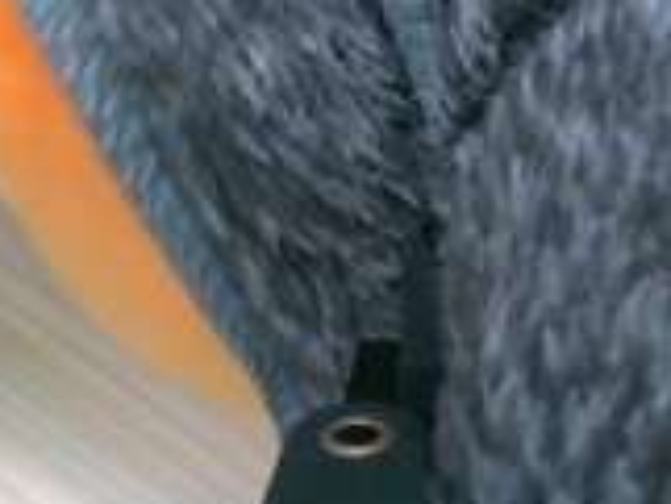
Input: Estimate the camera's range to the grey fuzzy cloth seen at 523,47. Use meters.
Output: 0.085 meters.
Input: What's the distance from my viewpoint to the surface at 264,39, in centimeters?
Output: 10.0 centimeters.
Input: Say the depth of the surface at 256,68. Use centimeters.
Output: 10.0 centimeters.
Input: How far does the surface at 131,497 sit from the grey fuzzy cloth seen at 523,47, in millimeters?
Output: 138 millimeters.
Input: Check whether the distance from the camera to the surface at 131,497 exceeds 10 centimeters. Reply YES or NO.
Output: YES.
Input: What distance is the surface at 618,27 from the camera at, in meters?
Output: 0.076 meters.
